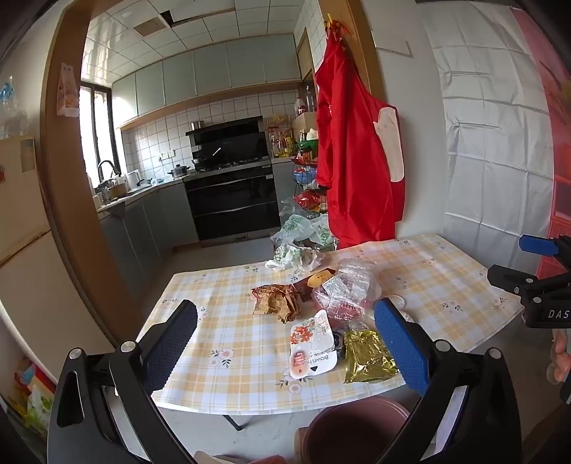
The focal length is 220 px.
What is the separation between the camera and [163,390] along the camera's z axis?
362 millimetres

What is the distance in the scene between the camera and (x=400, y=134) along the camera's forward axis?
25.85 inches

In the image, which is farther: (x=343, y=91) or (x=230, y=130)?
(x=230, y=130)

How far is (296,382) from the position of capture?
38.5 centimetres

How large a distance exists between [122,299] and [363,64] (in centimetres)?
176.5

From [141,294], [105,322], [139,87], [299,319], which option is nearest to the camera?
[299,319]

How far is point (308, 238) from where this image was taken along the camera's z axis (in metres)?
1.54

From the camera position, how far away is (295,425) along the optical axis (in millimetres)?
624

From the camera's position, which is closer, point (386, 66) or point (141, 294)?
point (386, 66)

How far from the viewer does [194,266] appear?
1.92 metres

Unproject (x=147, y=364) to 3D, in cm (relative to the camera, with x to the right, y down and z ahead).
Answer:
(-5.5, 5.1, 6.5)

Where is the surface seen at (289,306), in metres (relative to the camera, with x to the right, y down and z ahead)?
(0.014, 0.174, 0.535)

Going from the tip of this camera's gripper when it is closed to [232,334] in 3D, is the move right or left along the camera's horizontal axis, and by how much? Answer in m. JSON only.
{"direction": "left", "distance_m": 0.139}

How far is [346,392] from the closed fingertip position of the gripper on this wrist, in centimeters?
36.6

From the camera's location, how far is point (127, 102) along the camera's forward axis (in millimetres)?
1748

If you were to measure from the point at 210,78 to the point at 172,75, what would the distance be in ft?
1.56

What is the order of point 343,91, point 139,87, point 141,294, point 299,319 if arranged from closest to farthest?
1. point 299,319
2. point 343,91
3. point 141,294
4. point 139,87

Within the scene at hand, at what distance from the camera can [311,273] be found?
0.76 metres

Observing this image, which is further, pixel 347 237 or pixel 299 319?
pixel 347 237

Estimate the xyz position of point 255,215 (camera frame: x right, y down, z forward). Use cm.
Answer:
(-29.4, -22.8, 226.0)

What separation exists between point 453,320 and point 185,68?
2914mm

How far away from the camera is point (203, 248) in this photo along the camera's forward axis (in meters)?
2.26

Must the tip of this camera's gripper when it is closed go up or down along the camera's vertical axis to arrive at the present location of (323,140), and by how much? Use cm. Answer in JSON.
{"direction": "up", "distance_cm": 43.1}

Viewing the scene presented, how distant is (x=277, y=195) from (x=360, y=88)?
1559mm

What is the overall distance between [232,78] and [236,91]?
16.8 cm

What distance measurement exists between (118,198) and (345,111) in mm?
2177

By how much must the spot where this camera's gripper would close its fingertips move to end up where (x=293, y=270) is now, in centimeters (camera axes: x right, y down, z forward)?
(3.6, 8.6, 66.1)
